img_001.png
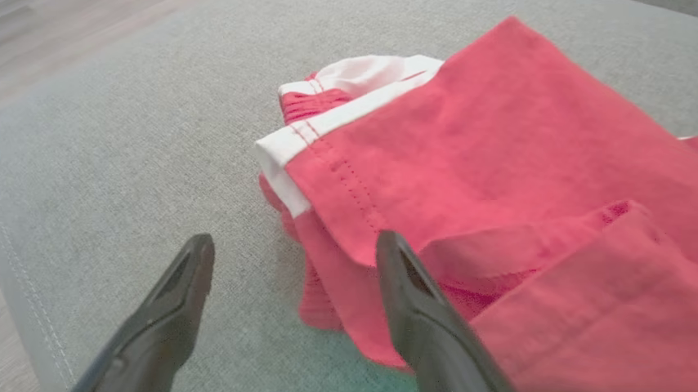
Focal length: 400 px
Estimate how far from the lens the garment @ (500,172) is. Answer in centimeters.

Roughly 14.7 cm.

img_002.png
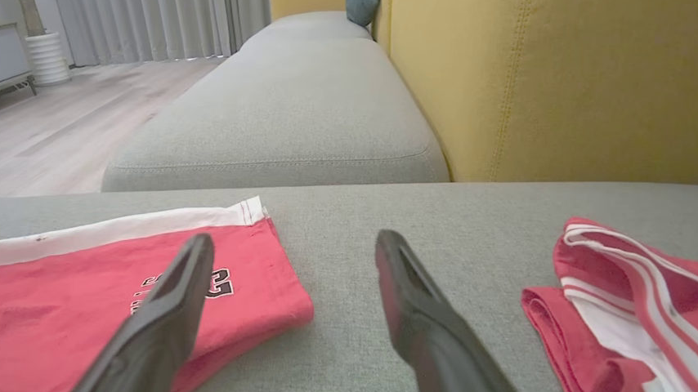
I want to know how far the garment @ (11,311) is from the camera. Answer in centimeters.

About 21.4 cm.

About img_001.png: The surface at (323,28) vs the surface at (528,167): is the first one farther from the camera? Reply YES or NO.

YES

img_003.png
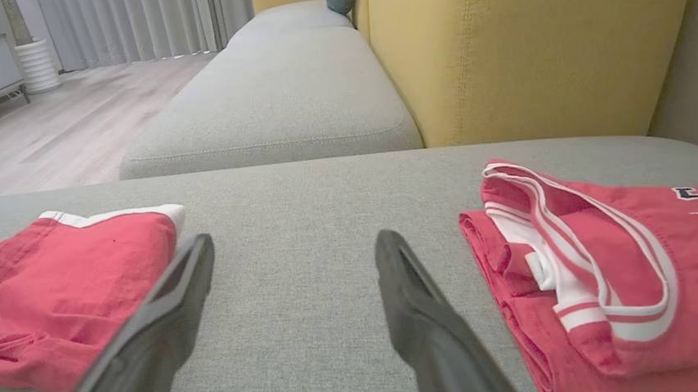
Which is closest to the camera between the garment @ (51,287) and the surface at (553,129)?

The garment @ (51,287) is the nearer one.

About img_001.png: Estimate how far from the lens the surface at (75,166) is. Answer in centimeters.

The camera is 26.6 cm from the surface at (75,166).

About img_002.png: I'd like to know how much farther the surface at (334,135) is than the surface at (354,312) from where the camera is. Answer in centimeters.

Something like 37.8 cm.

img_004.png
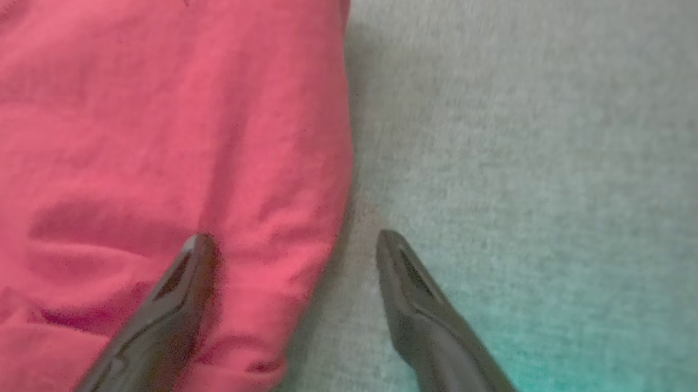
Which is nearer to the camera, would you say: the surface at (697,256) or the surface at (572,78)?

Pretty sure it's the surface at (697,256).

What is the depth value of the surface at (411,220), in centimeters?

Maybe 10.2 cm.

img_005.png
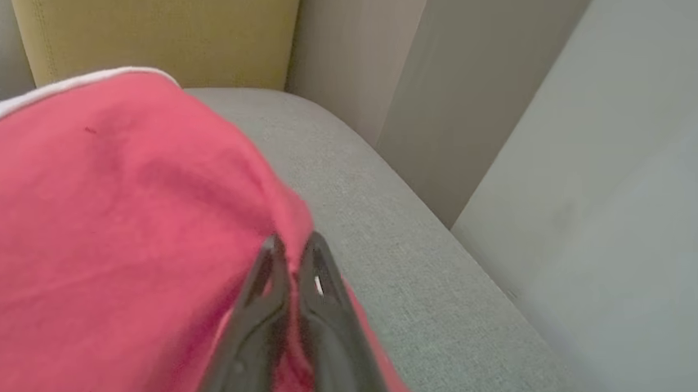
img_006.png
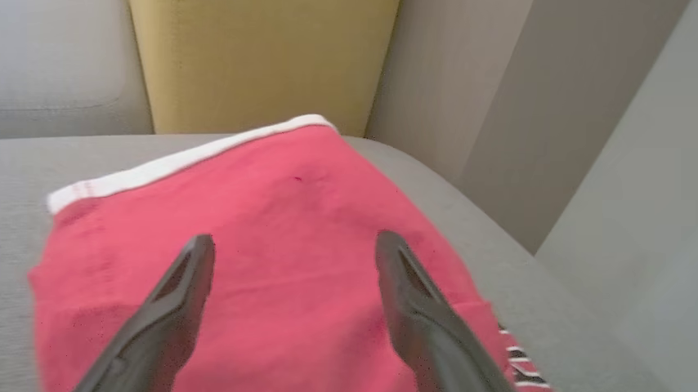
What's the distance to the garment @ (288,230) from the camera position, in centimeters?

The depth is 14.7 cm.

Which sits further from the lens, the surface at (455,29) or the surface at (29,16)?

My answer is the surface at (29,16).

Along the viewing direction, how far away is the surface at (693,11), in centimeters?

About 50.6 cm.

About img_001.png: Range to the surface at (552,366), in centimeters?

The depth is 11.2 cm.

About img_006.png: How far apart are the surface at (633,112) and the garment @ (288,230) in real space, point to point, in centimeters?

I'd say 57.5 cm.

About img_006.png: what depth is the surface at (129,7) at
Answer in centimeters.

Close to 94.6 cm.

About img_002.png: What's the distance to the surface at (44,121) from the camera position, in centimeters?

The surface at (44,121) sits about 200.9 cm away.

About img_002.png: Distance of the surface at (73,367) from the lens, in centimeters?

I'd estimate 18.1 cm.

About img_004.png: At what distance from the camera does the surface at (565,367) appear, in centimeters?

Maybe 8.3 cm.

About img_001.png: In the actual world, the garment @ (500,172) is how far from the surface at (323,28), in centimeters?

Looks like 25.9 cm.

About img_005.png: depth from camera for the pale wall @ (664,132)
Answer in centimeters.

About 44.0 cm.

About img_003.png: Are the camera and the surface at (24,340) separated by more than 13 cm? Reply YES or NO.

YES

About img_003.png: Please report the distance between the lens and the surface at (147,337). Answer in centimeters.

7.0 cm, roughly.

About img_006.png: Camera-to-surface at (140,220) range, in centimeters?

14.8 cm.

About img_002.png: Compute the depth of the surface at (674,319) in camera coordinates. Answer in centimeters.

Roughly 19.4 cm.

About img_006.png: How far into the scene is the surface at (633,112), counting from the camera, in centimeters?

56.2 cm or so.

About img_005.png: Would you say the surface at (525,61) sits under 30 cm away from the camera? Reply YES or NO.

NO

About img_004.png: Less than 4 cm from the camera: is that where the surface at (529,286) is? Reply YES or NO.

NO

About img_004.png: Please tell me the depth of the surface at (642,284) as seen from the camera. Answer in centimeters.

That's 8.7 cm.

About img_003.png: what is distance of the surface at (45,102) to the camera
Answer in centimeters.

Estimated at 258.5 cm.

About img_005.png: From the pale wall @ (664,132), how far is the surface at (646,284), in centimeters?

I'd say 15.7 cm.

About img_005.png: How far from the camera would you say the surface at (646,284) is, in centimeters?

It's roughly 45.8 cm from the lens.

